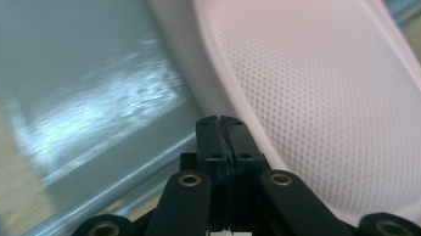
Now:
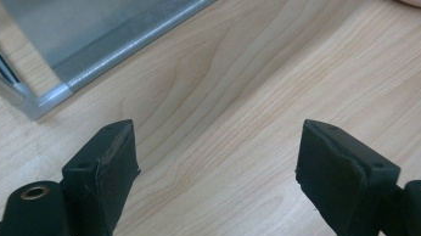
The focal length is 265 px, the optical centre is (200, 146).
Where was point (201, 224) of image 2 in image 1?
out of view
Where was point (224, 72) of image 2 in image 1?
hidden
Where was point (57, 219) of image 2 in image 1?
on the gripper
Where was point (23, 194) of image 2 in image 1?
on the gripper
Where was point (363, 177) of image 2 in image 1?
on the gripper
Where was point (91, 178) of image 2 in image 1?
on the gripper
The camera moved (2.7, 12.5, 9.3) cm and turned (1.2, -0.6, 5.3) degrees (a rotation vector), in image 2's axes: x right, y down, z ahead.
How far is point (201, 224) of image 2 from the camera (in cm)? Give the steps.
Match in image 1: out of view, so can't triangulate
Depth by eye ~ 18.7 cm
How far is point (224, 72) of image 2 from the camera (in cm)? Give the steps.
Match in image 1: hidden, so can't triangulate
Depth by eye ~ 21.5 cm
